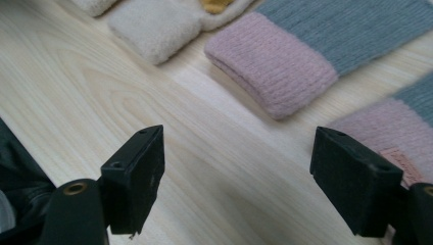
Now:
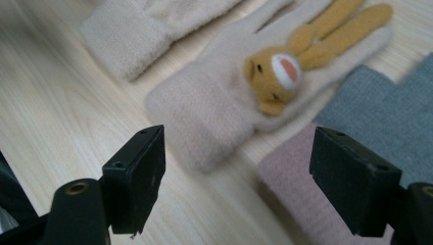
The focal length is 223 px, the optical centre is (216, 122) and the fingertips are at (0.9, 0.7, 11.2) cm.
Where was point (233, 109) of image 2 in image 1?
[182, 12]
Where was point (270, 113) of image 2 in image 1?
[213, 12]
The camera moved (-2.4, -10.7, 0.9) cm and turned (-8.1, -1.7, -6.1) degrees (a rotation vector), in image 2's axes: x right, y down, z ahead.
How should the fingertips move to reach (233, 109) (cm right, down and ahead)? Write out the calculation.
Same point in image 1: (182, 12)
Lens distortion: small
Without the rotation = (182, 12) rotated by (8.1, 1.7, 6.1) degrees = (201, -33)
Shift in y = -33 - 109 = -142 px
Pixels from centre = -33 - 122 = -155 px
Depth = (focal length · move down - pixels from centre · move ahead) / shift = (223 · (-10.7) - (-155) · 0.9) / (-142) = (-2386.1 - (-139.5)) / (-142) = -2246.6 / (-142) = 15.8 cm
Right of the camera = (x - centre x) · depth / focal length = (233 - 216) · 15.8 / 223 = 1.2 cm
Down from the camera = (y - centre y) · depth / focal length = (109 - 122) · 15.8 / 223 = -0.9 cm
Offset = (right, down, depth) - fingertips = (1.2, -0.9, 15.8) - (0.9, 0.7, 11.2) = (0.3, -1.6, 4.6) cm
Would the fingertips close on that exact spot? no
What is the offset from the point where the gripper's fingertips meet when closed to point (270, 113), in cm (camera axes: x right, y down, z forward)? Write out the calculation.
Same point in image 1: (213, 12)
Lens distortion: small
Without the rotation = (213, 12) rotated by (8.1, 1.7, 6.1) degrees = (234, -30)
Shift in y = -30 - 113 = -143 px
Pixels from centre = -30 - 122 = -152 px
Depth = (focal length · move down - pixels from centre · move ahead) / shift = (223 · (-10.7) - (-152) · 0.9) / (-143) = (-2386.1 - (-136.8)) / (-143) = -2249.3 / (-143) = 15.7 cm
Right of the camera = (x - centre x) · depth / focal length = (270 - 216) · 15.7 / 223 = 3.8 cm
Down from the camera = (y - centre y) · depth / focal length = (113 - 122) · 15.7 / 223 = -0.6 cm
Offset = (right, down, depth) - fingertips = (3.8, -0.6, 15.7) - (0.9, 0.7, 11.2) = (2.9, -1.3, 4.5) cm
Would the fingertips close on that exact spot? no
